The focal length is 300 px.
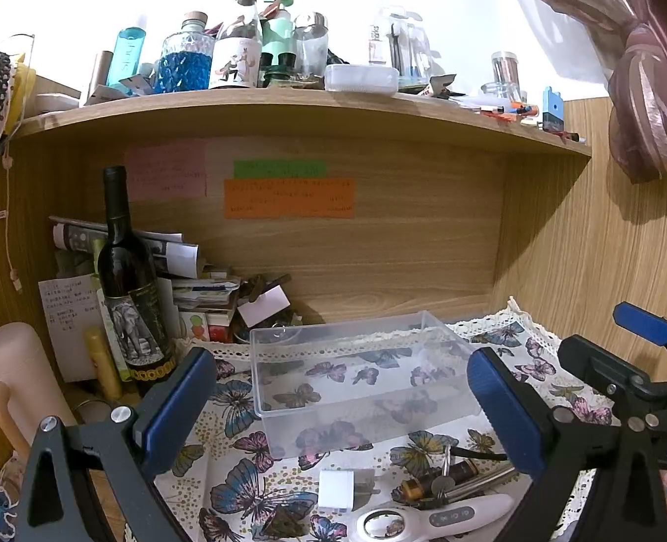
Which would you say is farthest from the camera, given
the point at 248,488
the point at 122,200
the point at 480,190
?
the point at 480,190

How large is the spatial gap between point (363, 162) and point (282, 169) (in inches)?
5.18

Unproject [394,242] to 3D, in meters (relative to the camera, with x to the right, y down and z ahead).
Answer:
(0.107, -0.050, 0.522)

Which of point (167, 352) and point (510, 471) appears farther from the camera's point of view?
point (167, 352)

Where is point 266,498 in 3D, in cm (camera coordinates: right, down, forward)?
(-6.2, 20.7, 21.3)

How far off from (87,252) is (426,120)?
438 millimetres

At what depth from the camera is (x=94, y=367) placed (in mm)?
298

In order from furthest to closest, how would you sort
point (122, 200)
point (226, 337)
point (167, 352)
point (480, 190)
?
point (480, 190) → point (226, 337) → point (167, 352) → point (122, 200)

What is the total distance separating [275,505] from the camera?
207 mm

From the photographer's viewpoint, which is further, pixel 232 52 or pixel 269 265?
pixel 269 265

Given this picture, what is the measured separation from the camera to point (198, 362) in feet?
0.308

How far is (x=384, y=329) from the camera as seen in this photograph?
437mm

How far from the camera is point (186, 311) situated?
36.3cm

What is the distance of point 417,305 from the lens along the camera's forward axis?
0.570 m

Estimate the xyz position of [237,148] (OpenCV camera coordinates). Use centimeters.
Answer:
(-14.9, -18.7, 42.2)

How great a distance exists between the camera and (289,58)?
29.3 centimetres

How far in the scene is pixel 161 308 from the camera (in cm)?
33.2

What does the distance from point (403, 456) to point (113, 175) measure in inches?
16.49

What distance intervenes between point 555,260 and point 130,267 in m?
0.609

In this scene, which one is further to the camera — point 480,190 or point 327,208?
point 480,190

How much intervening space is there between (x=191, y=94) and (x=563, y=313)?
0.583 m

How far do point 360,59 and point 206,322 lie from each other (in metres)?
0.470

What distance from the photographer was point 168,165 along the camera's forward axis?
405 mm
